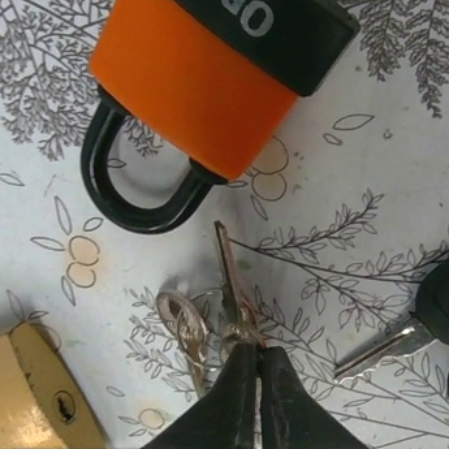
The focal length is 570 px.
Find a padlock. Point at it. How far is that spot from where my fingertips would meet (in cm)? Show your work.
Where the fingertips would meet: at (261, 358), depth ≈ 14.9 cm
Padlock: at (223, 42), depth ≈ 10.8 cm
Ahead = object depth − fingertip depth = 10.8 − 14.9 = -4.1 cm
Right of the fingertips ≈ -0.7 cm
Down from the fingertips ≈ -6.6 cm
Total distance = √(ahead² + right² + down²) = √((-4.1)² + (-0.7)² + (-6.6)²) = 7.8 cm
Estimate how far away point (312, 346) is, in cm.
15.7
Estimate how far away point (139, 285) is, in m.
0.161
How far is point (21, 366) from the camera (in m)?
0.163
